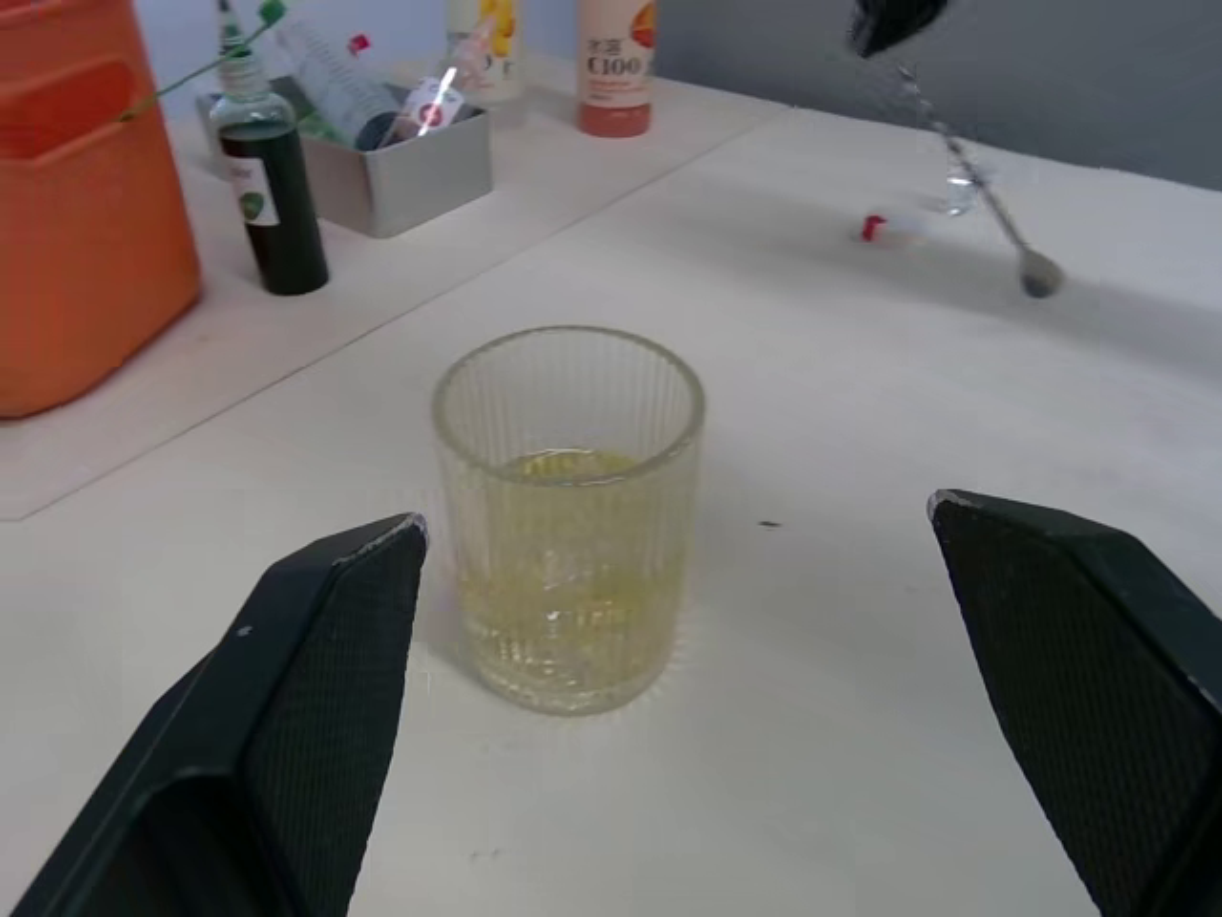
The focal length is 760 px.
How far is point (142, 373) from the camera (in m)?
0.357
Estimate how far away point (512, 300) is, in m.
0.416
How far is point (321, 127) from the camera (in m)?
0.509
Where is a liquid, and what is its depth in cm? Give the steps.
Position in the image: (569, 654)
Edge pixels: (463, 596), (680, 596)
Size in pixels = 680 − 463 = 217 px
Actual size ≈ 6.4 cm
Depth = focal length × actual size ÷ size in pixels = 760 × 6.4 ÷ 217 = 22.4 cm
